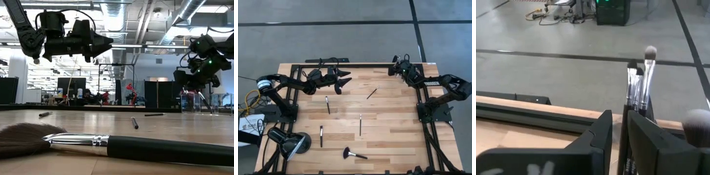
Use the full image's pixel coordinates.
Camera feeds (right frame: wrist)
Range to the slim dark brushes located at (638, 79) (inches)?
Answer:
About 5.1 inches
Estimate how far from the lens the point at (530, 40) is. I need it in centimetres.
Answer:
About 230.6 centimetres
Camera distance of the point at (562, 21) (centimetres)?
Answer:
About 270.2 centimetres
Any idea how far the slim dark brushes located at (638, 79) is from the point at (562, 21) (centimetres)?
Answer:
About 285.2 centimetres
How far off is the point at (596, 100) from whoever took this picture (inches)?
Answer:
About 54.3 inches
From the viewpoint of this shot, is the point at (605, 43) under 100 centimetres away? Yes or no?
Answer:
No
